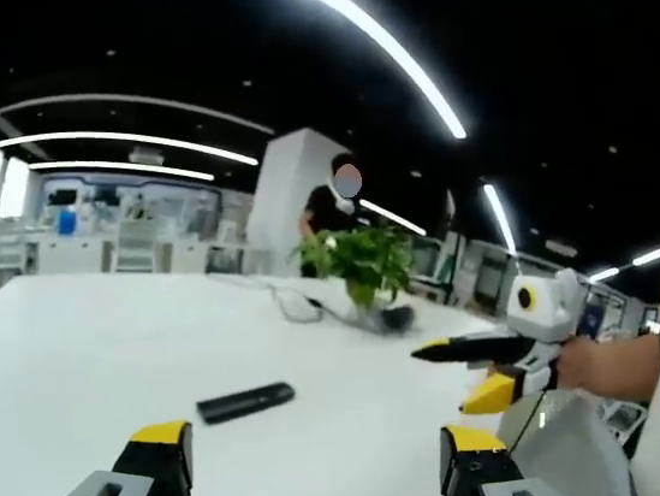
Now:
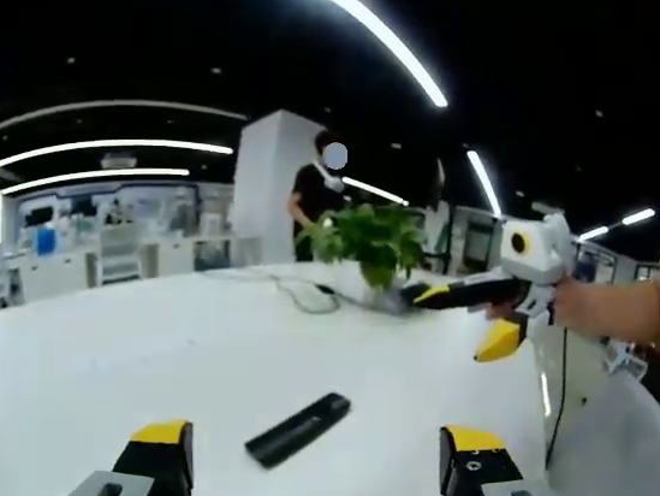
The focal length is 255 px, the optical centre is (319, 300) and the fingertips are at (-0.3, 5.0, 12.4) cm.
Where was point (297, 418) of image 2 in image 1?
[245, 395]
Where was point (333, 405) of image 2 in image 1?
[281, 392]
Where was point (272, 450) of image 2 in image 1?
[219, 414]
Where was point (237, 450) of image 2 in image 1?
[190, 408]
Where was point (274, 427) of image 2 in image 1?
[225, 397]
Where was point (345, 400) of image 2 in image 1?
[292, 390]
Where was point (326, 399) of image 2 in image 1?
[276, 386]
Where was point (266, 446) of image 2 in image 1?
[215, 409]
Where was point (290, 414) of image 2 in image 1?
[240, 391]
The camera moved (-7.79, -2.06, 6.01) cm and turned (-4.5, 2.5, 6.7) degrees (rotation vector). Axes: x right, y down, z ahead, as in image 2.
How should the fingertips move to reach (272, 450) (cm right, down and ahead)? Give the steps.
Match in image 1: (219, 414)
Lens distortion: too large to triangulate
Depth ≈ 23.0 cm
Right of the camera ≈ -5.0 cm
Down from the camera ≈ 15.8 cm
From the fingertips = (right, down, depth) - fingertips = (-5.0, 15.8, 23.0) - (-0.3, 5.0, 12.4) = (-4.7, 10.8, 10.6) cm
Would closing now pinch that exact spot? no
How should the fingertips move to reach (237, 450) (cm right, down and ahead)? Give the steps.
Match in image 1: (190, 408)
Lens distortion: large, but it has little effect on this depth
Without the rotation = (190, 408) rotated by (4.5, -2.5, -6.7) degrees = (192, 402)
Disparity in y = 402 - 450 = -48 px
Pixels from centre = 402 - 300 = 102 px
Depth = (focal length · move down - pixels from centre · move ahead) / disparity = (255 · (-2.06) - 102 · 6.01) / (-48) = (-525.3 - 613.02) / (-48) = -1138.32 / (-48) = 23.7 cm
Right of the camera ≈ -9.2 cm
Down from the camera ≈ 16.7 cm
From the fingertips = (right, down, depth) - fingertips = (-9.2, 16.7, 23.7) - (-0.3, 5.0, 12.4) = (-8.9, 11.7, 11.3) cm
Would closing now pinch that exact spot? no
